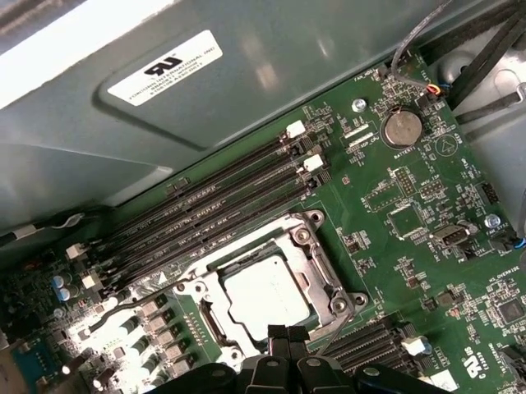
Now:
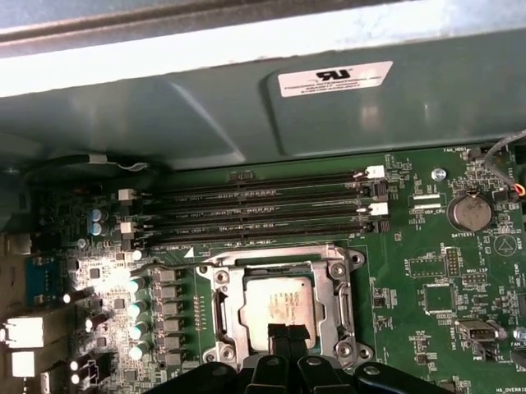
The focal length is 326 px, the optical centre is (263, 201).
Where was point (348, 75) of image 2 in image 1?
[179, 60]
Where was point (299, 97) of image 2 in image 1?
[154, 98]
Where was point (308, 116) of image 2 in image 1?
[186, 109]
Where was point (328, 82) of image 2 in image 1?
[166, 74]
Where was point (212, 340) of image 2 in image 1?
[217, 348]
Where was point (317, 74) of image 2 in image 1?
[146, 72]
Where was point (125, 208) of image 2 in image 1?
[80, 263]
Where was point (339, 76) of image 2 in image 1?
[171, 65]
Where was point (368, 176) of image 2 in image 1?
[291, 135]
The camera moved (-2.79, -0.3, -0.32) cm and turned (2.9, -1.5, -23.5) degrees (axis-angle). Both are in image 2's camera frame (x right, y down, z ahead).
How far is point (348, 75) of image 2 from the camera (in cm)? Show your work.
Match in image 1: (179, 60)
Lens distortion: small
With the camera's turn undone = (179, 60) rotated by (-2.9, 1.5, 23.5) degrees = (248, 60)
Shift in x = 248 − 348 = -100 px
Pixels from centre = 248 − 263 = -15 px
Depth = (focal length × move right − pixels from centre × move ahead) ÷ shift = (326 × (-2.79) − (-15) × (-0.32)) ÷ (-100) = (-909.54 − 4.8) ÷ (-100) = -914.34 ÷ (-100) = 9.1 cm
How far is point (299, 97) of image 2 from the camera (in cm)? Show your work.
Match in image 1: (154, 98)
Lens distortion: small
With the camera's turn undone = (154, 98) rotated by (-2.9, 1.5, 23.5) degrees = (210, 84)
Shift in x = 210 − 299 = -89 px
Pixels from centre = 210 − 263 = -53 px
Depth = (focal length × move right − pixels from centre × move ahead) ÷ shift = (326 × (-2.79) − (-53) × (-0.32)) ÷ (-89) = (-909.54 − 16.96) ÷ (-89) = -926.5 ÷ (-89) = 10.4 cm
